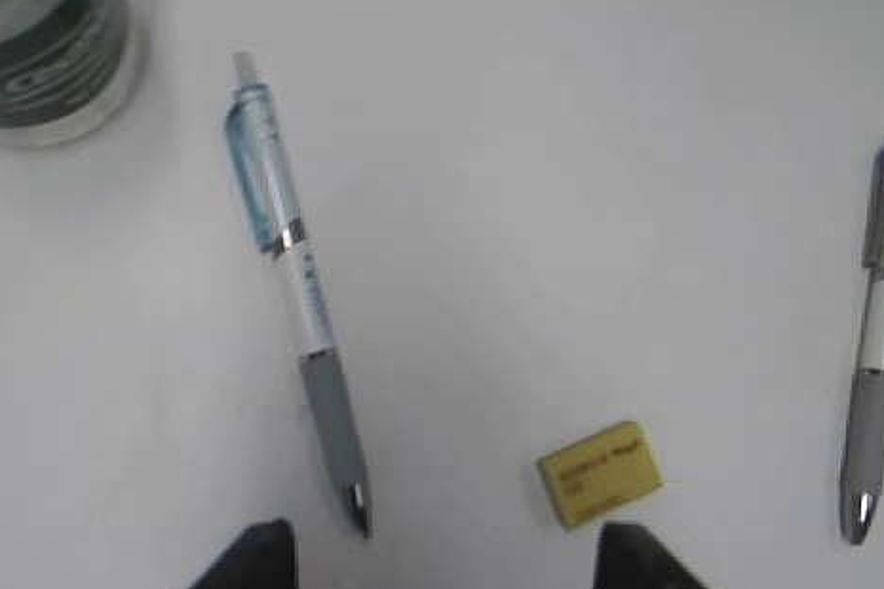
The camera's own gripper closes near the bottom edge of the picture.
**Quick check: the pen at (253, 135) or the bottle, which is closer to the claw?**
the bottle

**Within 4 centimetres, is the end effector aimed at the yellow eraser at (607, 470)?**
no

**How far does the camera sit from the yellow eraser at (607, 470)? Round it.**
28 centimetres

